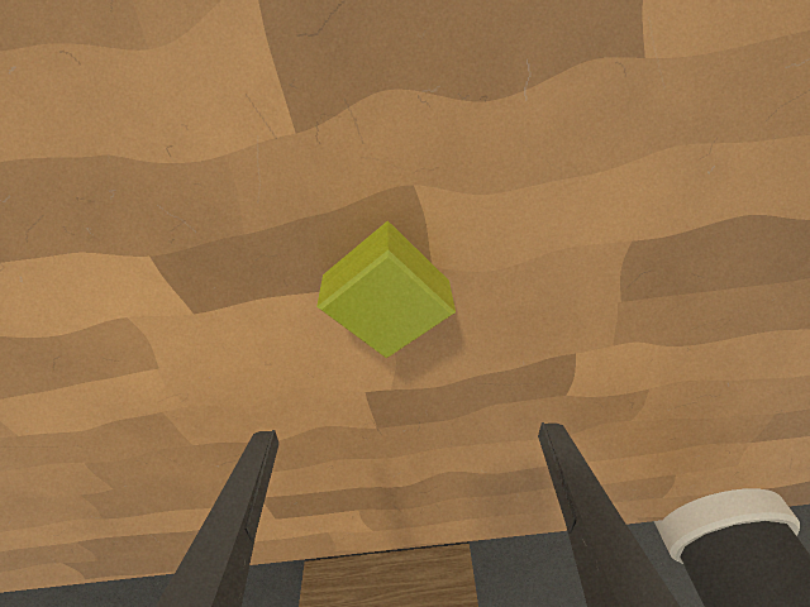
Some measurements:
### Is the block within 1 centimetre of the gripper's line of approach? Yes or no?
no

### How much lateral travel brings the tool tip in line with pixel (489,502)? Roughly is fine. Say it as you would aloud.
right by six centimetres

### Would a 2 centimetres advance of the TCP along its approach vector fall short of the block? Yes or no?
yes

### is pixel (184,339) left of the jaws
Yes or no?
yes

